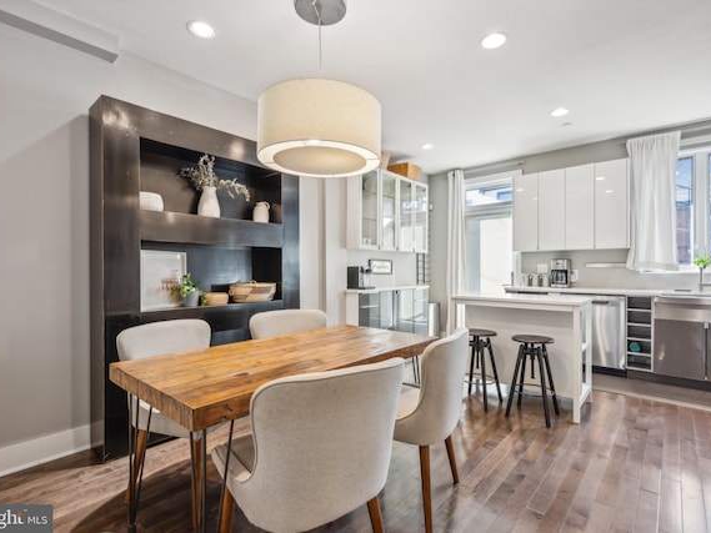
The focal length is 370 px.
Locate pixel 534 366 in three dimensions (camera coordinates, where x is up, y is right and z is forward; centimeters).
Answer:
(-86, 153, 314)

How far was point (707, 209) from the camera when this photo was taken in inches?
147

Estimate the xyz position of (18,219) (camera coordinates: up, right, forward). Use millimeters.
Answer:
(276, -1959, 2217)

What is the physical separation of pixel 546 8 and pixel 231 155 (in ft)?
7.56

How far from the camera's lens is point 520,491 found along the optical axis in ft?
6.20

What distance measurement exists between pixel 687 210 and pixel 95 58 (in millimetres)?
5471

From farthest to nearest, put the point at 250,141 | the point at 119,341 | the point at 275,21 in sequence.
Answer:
the point at 250,141 → the point at 275,21 → the point at 119,341

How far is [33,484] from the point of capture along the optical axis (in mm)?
2051

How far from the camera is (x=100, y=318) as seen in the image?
7.57 feet

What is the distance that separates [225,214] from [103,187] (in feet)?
3.41

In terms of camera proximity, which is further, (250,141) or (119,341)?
(250,141)

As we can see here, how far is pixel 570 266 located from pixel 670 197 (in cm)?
122

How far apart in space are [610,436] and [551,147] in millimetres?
3426

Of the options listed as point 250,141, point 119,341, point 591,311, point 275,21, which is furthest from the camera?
point 591,311

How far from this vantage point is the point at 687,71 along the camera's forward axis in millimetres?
2753

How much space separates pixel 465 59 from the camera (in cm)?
264

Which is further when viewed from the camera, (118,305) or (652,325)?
(652,325)

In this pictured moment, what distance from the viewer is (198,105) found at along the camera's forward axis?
3.02m

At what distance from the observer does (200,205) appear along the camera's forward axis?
9.53 feet

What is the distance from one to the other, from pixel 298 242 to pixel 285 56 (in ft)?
4.89

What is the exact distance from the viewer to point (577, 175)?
4.28 meters

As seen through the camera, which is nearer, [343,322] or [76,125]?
[76,125]

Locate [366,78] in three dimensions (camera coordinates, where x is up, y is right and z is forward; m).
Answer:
(1.49, 0.09, 2.92)
